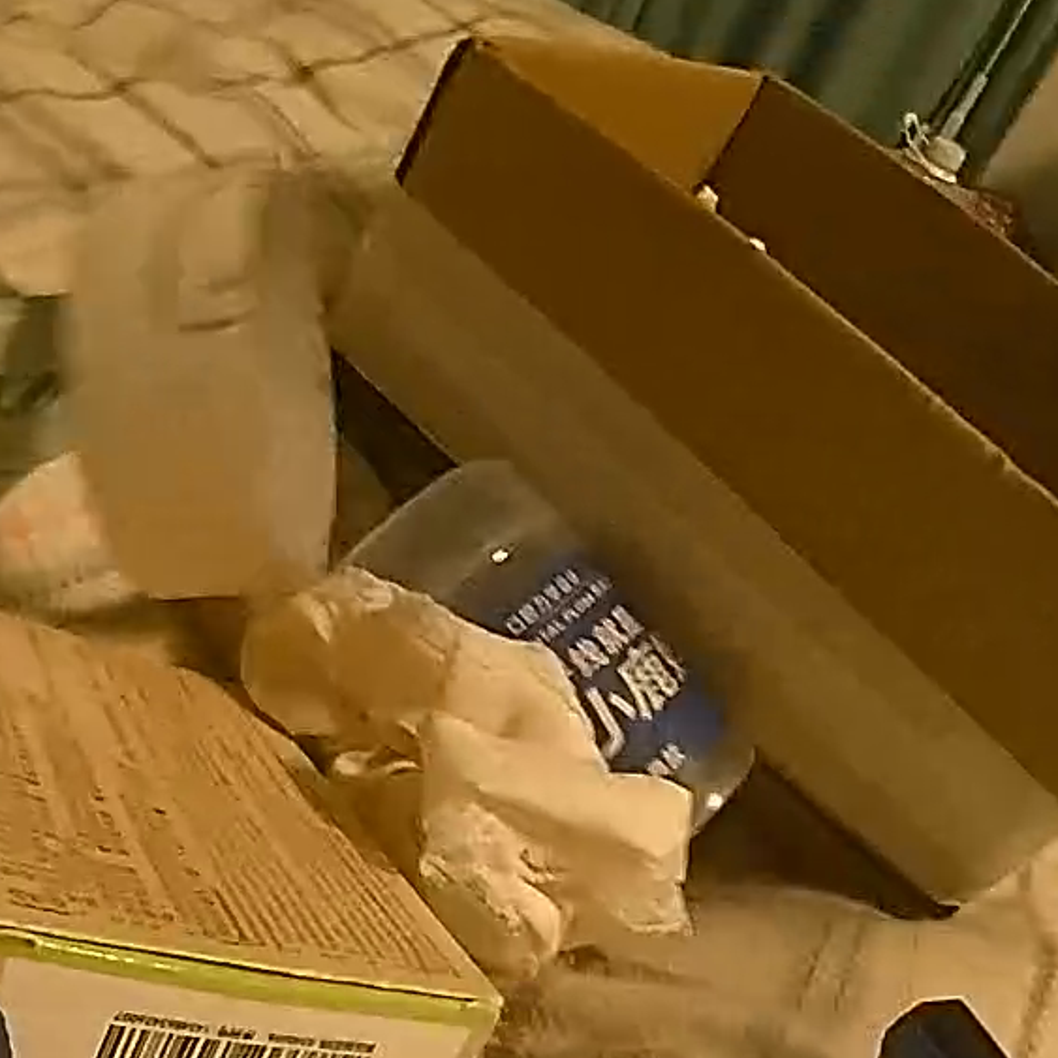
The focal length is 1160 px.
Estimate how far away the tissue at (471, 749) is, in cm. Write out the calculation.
Real span ≈ 8.1 cm
Edge pixels: (325, 577), (630, 935)
Span in the image = √((630 - 325)² + (935 - 577)²) = 470 px
Depth = focal length × real span / span in the image = 1160 × 8.1 / 470 = 20.0 cm
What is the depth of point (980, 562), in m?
0.21
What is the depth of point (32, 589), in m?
0.20
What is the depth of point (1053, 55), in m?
1.81
